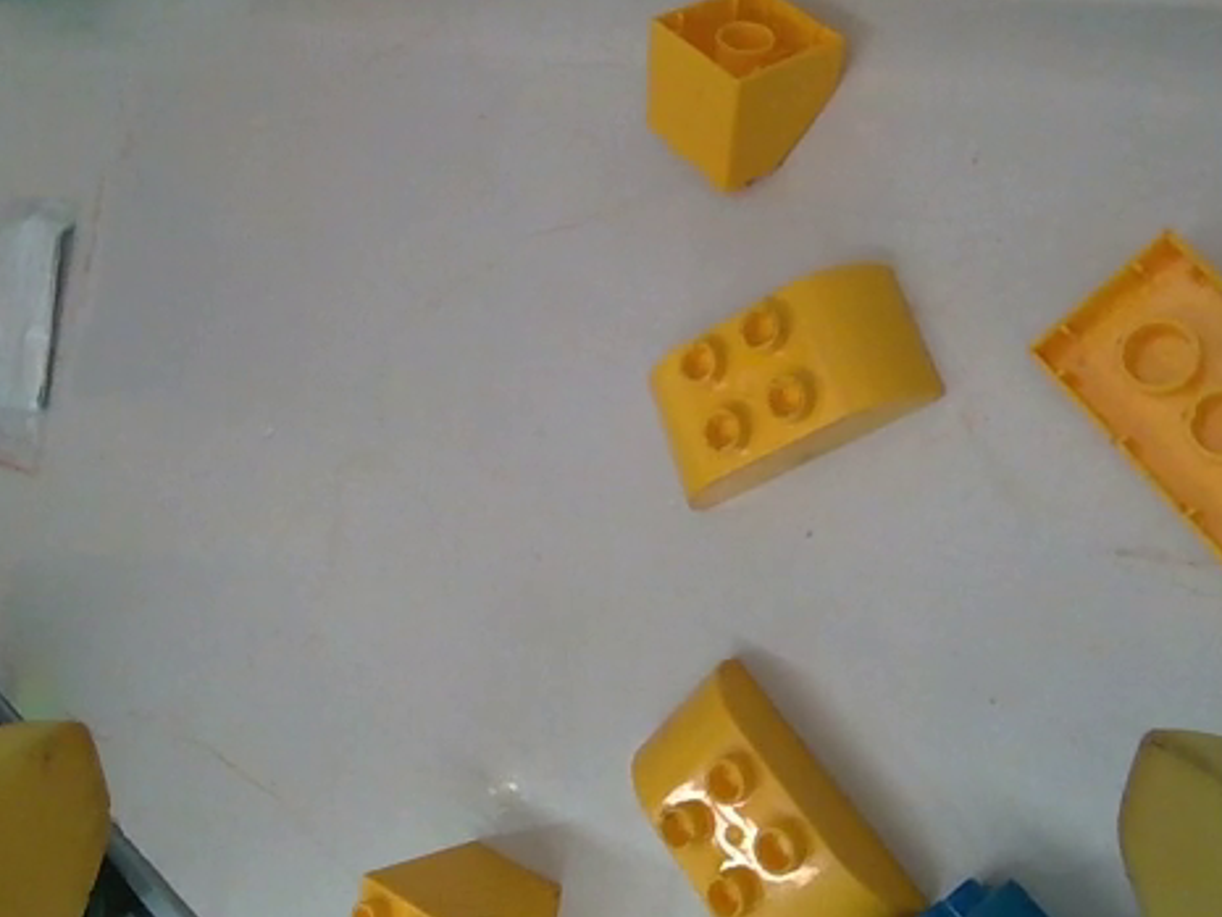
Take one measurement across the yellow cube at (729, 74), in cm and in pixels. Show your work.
True size ≈ 4.2 cm
Edge pixels: (655, 18), (804, 130)
Apparent size = √((804 − 655)² + (130 − 18)²) = 186 px
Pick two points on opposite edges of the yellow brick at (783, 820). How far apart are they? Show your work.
True size ≈ 3.5 cm
Edge pixels: (696, 890), (832, 783)
Apparent size = √((832 − 696)² + (890 − 783)²) = 173 px
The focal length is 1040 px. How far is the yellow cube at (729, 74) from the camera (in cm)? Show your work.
Distance = focal length × true size ÷ apparent size = 1040 × 4.2 ÷ 186 = 23.5 cm
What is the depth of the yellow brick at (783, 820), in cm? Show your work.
Distance = focal length × true size ÷ apparent size = 1040 × 3.5 ÷ 173 = 21.0 cm
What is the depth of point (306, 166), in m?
0.360
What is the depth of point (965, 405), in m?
0.210
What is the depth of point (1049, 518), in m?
0.197
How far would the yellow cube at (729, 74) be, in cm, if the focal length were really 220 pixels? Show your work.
Distance = focal length × true size ÷ apparent size = 220 × 4.2 ÷ 186 = 5.0 cm
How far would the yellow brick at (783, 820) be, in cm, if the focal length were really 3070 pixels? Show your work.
Distance = focal length × true size ÷ apparent size = 3070 × 3.5 ÷ 173 = 62.1 cm
